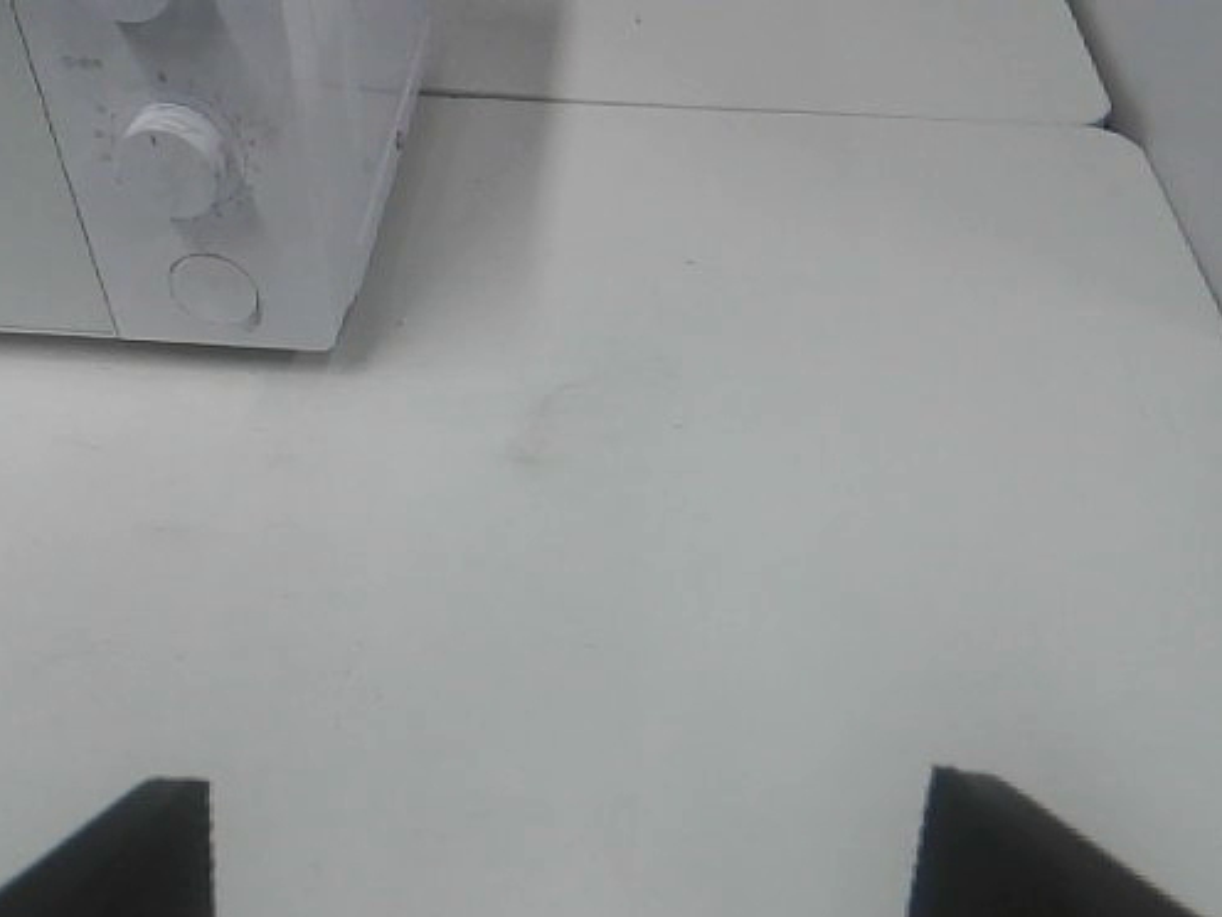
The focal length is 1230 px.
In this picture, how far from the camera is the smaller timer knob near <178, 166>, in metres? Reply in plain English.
The smaller timer knob near <178, 166> appears at a camera distance of 0.440 m.

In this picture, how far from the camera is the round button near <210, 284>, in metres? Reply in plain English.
The round button near <210, 284> appears at a camera distance of 0.498 m.

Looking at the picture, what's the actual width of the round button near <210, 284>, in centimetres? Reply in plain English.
Side to side, the width of the round button near <210, 284> is about 3.5 cm.

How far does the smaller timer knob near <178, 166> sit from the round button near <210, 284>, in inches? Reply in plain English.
Between the round button near <210, 284> and the smaller timer knob near <178, 166>, the distance is 2.6 in.

